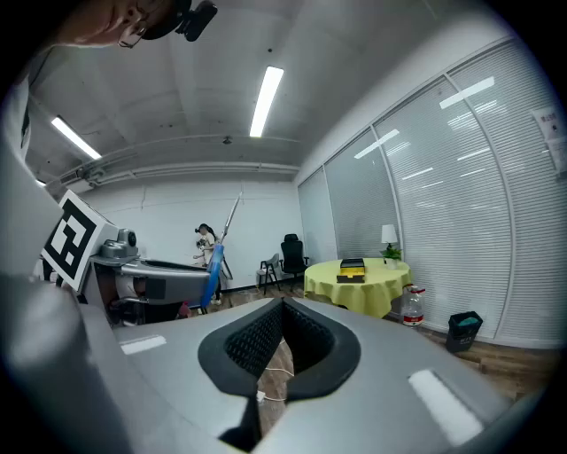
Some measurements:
Of the surface at x=325, y=135 and the surface at x=247, y=177, which sits deeper in the scene?
surface at x=247, y=177
Of the surface at x=373, y=297 and the surface at x=249, y=187, which has the smaller depth?
surface at x=373, y=297
Work out how far the surface at x=303, y=288 is from the camera's viewpoint. Answer in cm. Round it. Digits only.
257
